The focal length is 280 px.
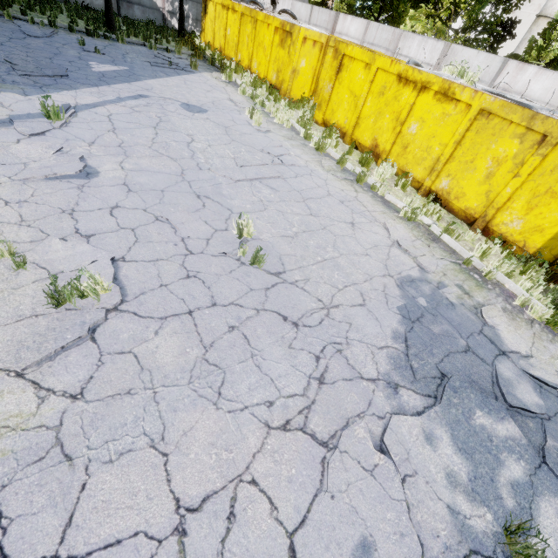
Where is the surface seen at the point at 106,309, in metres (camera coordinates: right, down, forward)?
(-1.94, 0.35, 3.15)

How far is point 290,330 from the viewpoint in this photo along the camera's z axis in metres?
3.56

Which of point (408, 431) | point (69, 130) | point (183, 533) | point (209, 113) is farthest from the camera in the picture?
point (209, 113)

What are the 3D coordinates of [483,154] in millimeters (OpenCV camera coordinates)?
(4989, -3032, 6809)

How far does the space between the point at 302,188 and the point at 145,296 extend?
4575 mm

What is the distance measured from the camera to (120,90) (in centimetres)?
852

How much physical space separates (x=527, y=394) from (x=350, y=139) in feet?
30.2

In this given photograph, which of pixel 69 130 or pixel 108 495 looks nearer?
pixel 108 495

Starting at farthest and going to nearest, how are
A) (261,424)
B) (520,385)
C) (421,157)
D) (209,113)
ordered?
(209,113)
(421,157)
(520,385)
(261,424)

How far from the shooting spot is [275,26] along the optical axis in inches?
484

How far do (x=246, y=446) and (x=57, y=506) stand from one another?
138 centimetres

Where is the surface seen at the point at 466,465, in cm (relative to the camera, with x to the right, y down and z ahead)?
(190, 189, 284)

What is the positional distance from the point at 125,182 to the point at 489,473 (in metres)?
6.54

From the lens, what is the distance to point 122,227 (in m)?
4.18

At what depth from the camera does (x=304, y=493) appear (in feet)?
7.79

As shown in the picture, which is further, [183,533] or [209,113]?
[209,113]

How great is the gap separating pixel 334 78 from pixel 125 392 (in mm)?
11716

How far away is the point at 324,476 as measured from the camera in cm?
250

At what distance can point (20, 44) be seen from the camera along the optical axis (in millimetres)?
9383

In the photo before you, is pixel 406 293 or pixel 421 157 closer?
pixel 406 293

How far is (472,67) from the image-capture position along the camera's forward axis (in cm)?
1259

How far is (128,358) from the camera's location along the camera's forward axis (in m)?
2.82

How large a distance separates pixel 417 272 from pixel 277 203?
10.1 ft
